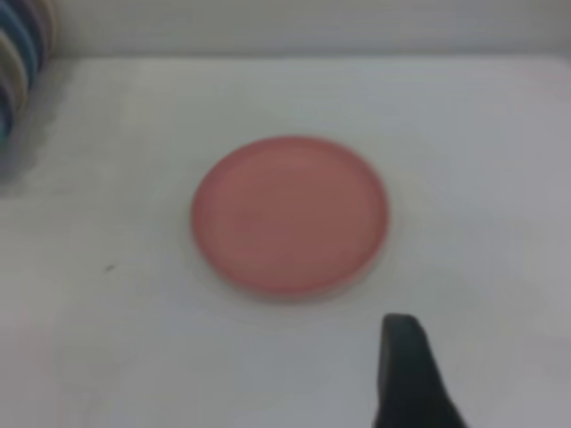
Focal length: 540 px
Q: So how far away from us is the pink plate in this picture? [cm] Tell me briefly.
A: From the lens, the pink plate is about 56.6 cm away.
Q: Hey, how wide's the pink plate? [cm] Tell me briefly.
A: The real-world width of the pink plate is close to 20.1 cm.
